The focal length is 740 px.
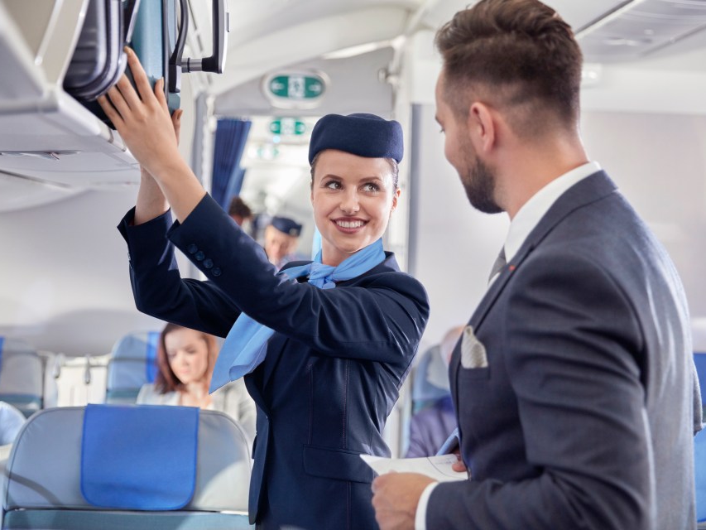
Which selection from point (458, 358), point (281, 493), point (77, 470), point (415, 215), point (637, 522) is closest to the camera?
point (637, 522)

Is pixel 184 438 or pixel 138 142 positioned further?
pixel 184 438

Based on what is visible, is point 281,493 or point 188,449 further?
point 188,449

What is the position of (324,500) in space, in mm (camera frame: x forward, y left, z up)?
(1521, 58, -482)

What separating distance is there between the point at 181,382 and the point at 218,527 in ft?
6.87

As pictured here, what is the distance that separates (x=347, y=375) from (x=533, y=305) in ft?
2.22

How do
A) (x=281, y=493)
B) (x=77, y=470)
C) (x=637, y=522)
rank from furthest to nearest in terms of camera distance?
(x=77, y=470) → (x=281, y=493) → (x=637, y=522)

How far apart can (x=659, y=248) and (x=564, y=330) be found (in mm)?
278

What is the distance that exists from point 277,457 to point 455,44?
36.3 inches

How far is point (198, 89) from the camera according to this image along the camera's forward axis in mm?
4561

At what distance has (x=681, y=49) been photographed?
5.08 metres

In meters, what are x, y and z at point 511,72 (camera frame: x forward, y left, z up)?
(1.06, -0.23, 0.27)

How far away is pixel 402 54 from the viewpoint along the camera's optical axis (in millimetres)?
5711

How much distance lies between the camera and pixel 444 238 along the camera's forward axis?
5412mm

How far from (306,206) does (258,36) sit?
1196 cm

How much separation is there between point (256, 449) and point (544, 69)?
1.03 metres

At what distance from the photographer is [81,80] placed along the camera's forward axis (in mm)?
1116

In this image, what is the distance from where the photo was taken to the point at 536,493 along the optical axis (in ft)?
3.00

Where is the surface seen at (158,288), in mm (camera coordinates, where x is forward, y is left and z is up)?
(1537, 404, -49)

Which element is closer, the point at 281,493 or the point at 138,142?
the point at 138,142

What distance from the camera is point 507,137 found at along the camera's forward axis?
1080 mm

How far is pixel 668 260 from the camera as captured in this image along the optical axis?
1.11m

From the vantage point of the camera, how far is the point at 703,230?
5399 millimetres
